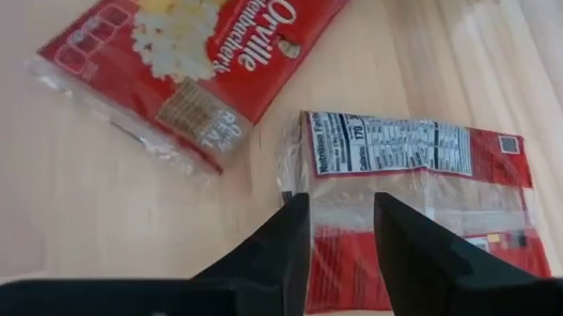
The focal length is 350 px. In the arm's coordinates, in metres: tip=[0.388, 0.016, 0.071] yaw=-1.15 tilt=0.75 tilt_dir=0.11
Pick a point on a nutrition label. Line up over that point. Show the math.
Nutrition label: pixel (361, 143)
Going straight down, the gripper lands at: (290, 232)
Gap right in the image ~ 0.037 m
Gap up in the image ~ 0.049 m
Image right, in the arm's axes = (cos(yaw), sin(yaw)) = (cos(-1.15), sin(-1.15)) = (0.408, -0.913)
Image up, in the arm's axes = (-sin(yaw), cos(yaw)) = (0.913, 0.408)
Move = gap right * image right + gap up * image up = 0.037 * (0.408, -0.913) + 0.049 * (0.913, 0.408) = (0.060, -0.014) m
Target = tip + move = (0.388, 0.016) + (0.060, -0.014) = (0.448, 0.002) m
Length of the move = sqrt(0.060**2 + (-0.014)**2) = 0.062 m
Already lined up (within 0.02 m)? 0.062 >= 0.02, so no
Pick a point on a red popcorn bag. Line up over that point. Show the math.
Red popcorn bag: pixel (178, 57)
Going straight down, the gripper lands at: (290, 232)
Gap right in the image ~ -0.064 m
Gap up in the image ~ 0.083 m
Image right, in the arm's axes = (cos(yaw), sin(yaw)) = (cos(-1.15), sin(-1.15)) = (0.408, -0.913)
Image up, in the arm's axes = (-sin(yaw), cos(yaw)) = (0.913, 0.408)
Move = gap right * image right + gap up * image up = -0.064 * (0.408, -0.913) + 0.083 * (0.913, 0.408) = (0.050, 0.092) m
Target = tip + move = (0.388, 0.016) + (0.050, 0.092) = (0.438, 0.108) m
Length of the move = sqrt(0.050**2 + 0.092**2) = 0.105 m
Already lined up (within 0.02 m)? 0.105 >= 0.02, so no
